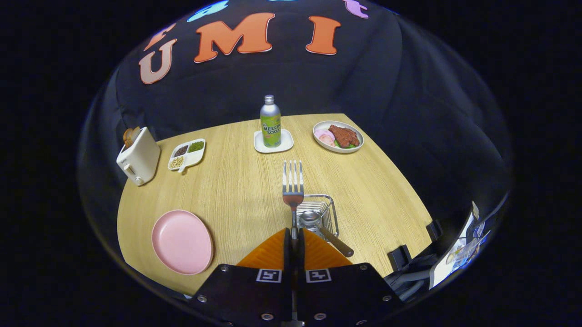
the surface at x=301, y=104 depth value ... 0.717 meters
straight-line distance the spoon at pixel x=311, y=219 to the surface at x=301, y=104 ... 0.664 meters
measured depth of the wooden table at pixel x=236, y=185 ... 0.403 meters
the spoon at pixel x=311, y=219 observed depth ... 0.293 meters
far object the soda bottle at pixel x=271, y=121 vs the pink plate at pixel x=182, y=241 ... the soda bottle
